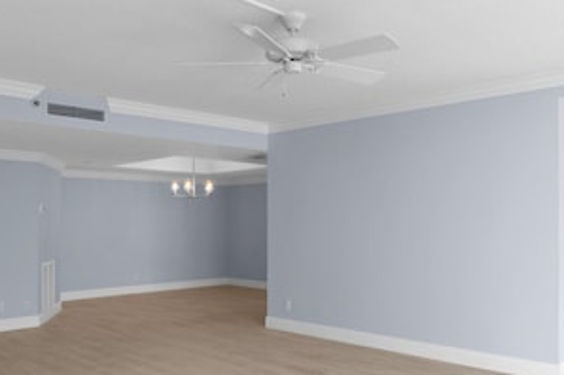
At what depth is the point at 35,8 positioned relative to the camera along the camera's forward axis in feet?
11.0

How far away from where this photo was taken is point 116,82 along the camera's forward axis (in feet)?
16.6

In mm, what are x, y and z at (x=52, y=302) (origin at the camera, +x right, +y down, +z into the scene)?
(-3472, 1746, 8315)

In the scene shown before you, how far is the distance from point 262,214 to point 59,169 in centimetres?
430

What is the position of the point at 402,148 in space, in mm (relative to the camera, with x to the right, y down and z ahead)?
(1269, -398, 5798)

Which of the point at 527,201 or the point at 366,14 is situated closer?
the point at 366,14

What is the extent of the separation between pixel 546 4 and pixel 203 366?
413 cm

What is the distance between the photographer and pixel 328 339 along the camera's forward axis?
6.32 m

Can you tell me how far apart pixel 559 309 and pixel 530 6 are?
2.62 meters

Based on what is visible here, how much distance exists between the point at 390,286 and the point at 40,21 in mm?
4075

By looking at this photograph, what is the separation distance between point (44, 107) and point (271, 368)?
3.26 metres

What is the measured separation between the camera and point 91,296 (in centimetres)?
1021

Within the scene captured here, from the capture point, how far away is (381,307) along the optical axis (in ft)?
19.3

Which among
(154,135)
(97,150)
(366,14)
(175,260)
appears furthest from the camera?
(175,260)

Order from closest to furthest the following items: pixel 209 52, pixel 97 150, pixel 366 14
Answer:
pixel 366 14 → pixel 209 52 → pixel 97 150

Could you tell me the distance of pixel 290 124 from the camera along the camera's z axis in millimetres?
6867

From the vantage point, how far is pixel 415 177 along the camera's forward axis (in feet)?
18.6

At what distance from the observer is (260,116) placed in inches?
259

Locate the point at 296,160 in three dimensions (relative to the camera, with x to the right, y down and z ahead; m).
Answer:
(0.18, -0.33, 6.89)

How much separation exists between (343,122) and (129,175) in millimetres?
5785

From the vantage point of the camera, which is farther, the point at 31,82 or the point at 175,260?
the point at 175,260

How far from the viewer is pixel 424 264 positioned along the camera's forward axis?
5530 mm

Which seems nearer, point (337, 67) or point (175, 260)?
point (337, 67)
